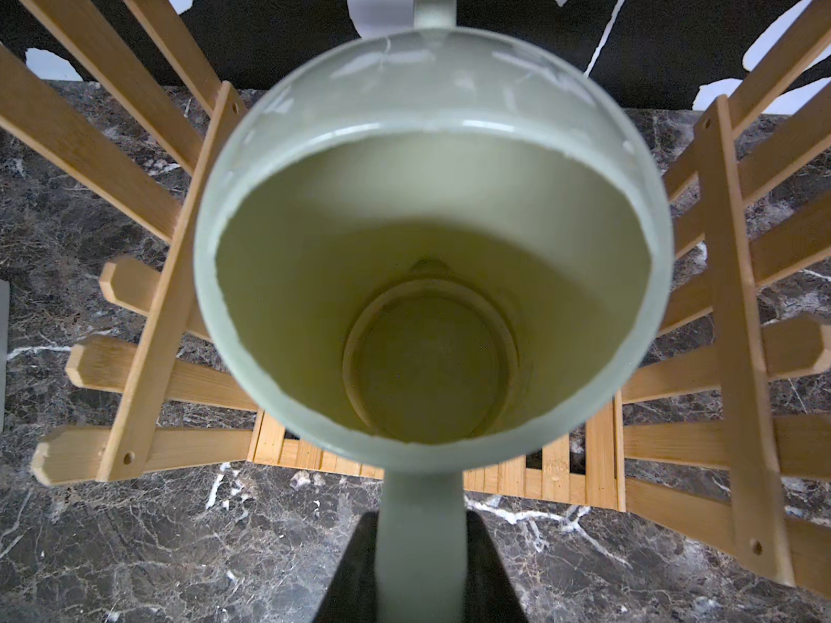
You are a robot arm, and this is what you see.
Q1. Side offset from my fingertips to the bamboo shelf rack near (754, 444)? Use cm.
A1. Right: 13.8 cm.

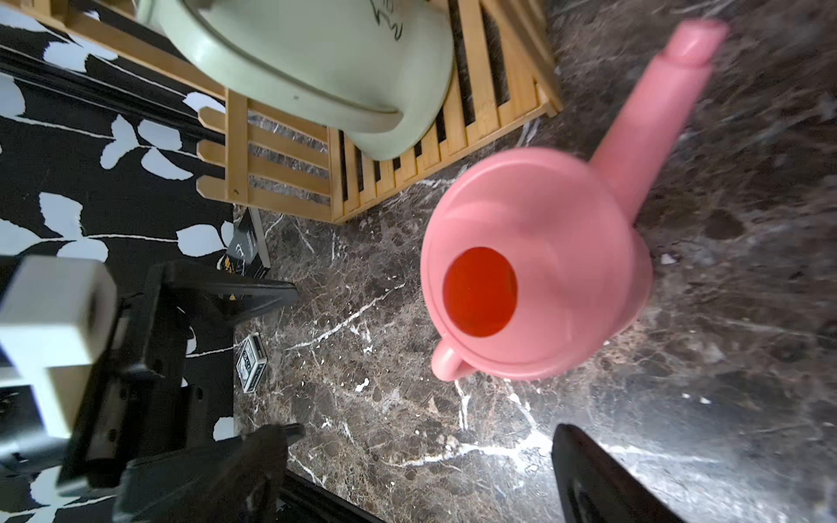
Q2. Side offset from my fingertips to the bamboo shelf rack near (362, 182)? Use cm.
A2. Left: 7.0 cm.

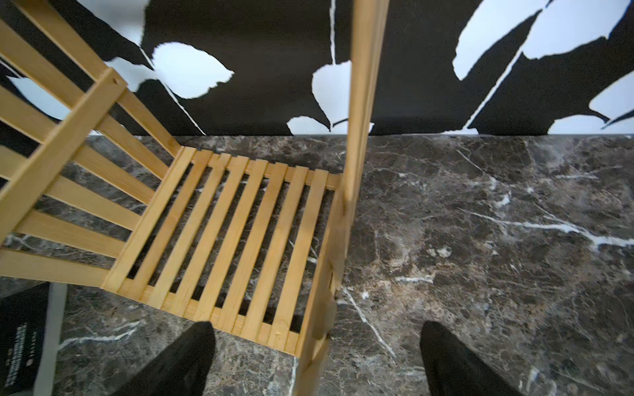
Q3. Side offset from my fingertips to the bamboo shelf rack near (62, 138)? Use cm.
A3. Left: 23.9 cm.

